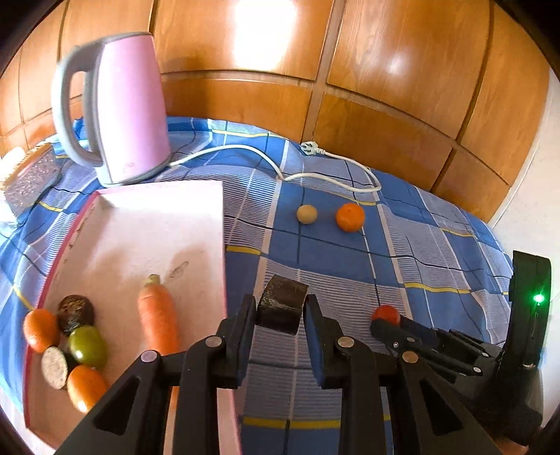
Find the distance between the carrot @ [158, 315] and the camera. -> 13.0 centimeters
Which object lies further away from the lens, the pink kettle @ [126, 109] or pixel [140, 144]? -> pixel [140, 144]
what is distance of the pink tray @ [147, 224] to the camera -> 22.0 centimeters
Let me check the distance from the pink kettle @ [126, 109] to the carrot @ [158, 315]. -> 26.7 centimeters
